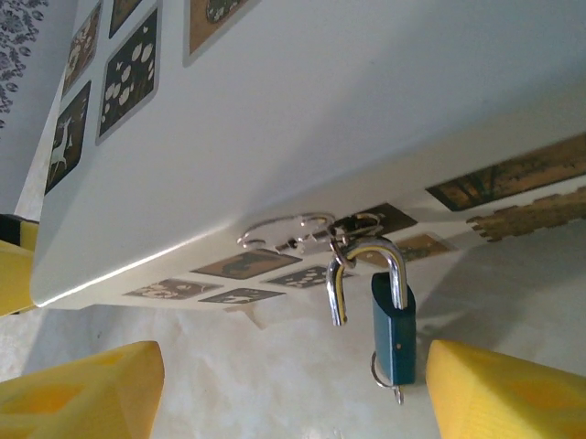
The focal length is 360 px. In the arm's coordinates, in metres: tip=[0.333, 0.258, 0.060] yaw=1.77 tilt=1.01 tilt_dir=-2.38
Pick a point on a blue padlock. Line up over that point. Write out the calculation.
Blue padlock: at (394, 335)
Where the gripper would land: (382, 356)
Offset right in the image: about 0.020 m
Offset up in the image: about 0.006 m
Image right, in the arm's axes = (cos(yaw), sin(yaw)) = (cos(1.77), sin(1.77)) = (-0.198, 0.980)
Image up, in the arm's axes = (-sin(yaw), cos(yaw)) = (-0.980, -0.198)
Move = offset right * image right + offset up * image up = 0.020 * (-0.198, 0.980) + 0.006 * (-0.980, -0.198) = (-0.010, 0.018) m
Target = tip + move = (0.333, 0.258) + (-0.010, 0.018) = (0.323, 0.276) m
Distance to move = sqrt((-0.010)^2 + 0.018^2) = 0.021 m
Lined up already (within 0.02 m)? 0.021 >= 0.02, so no
